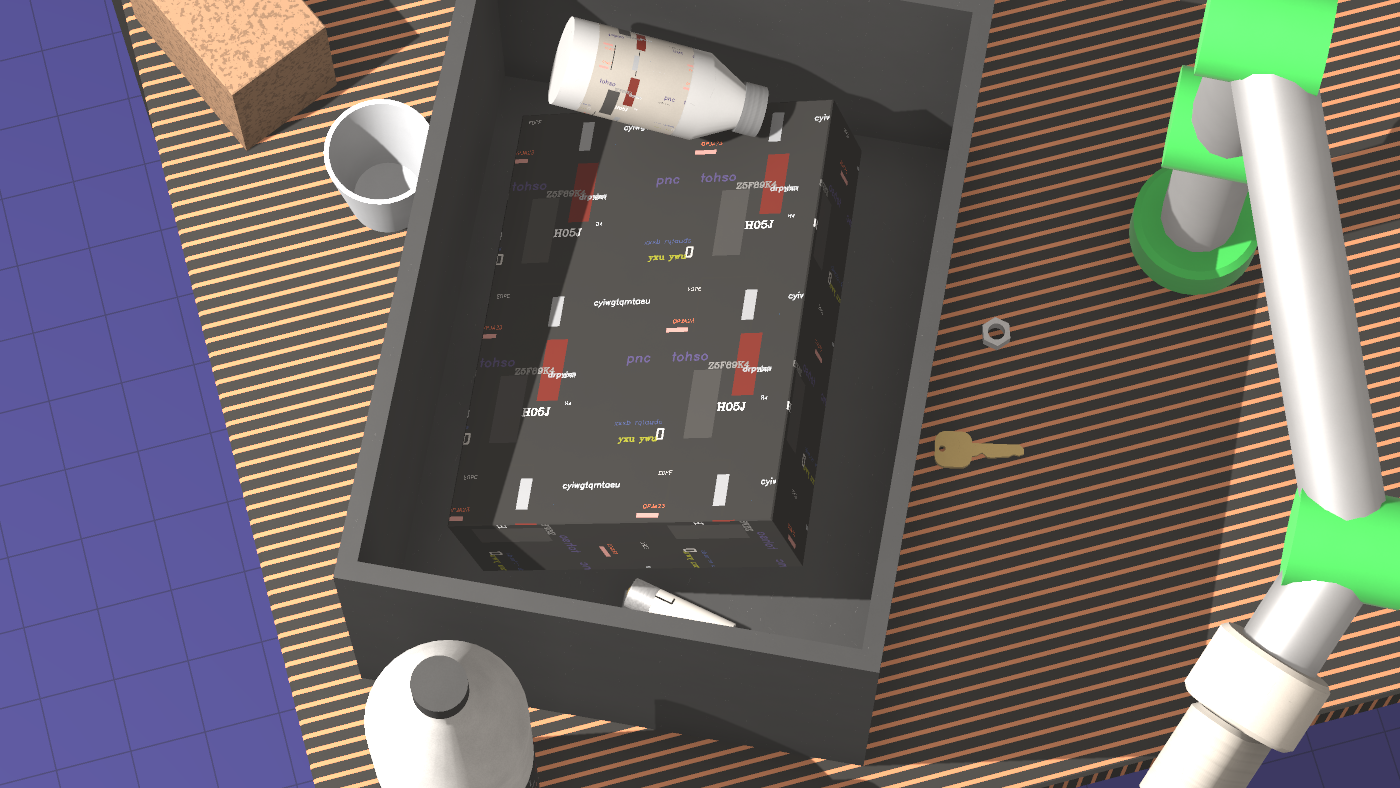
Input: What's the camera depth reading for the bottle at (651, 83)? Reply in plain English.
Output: Roughly 252 centimetres from the viewpoint.
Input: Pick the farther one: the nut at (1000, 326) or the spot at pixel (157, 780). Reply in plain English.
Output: The spot at pixel (157, 780) is the more distant one.
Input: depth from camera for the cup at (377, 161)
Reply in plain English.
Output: About 269 centimetres from the camera.
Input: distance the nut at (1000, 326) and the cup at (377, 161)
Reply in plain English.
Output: About 39 centimetres, straight-line.
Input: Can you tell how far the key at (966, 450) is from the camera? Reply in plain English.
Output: It's 264 centimetres away.
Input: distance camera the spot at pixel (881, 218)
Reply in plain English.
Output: The depth is 269 centimetres.
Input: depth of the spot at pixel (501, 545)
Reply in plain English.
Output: 252 centimetres.
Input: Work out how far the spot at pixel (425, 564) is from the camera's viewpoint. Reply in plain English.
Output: It's 262 centimetres away.
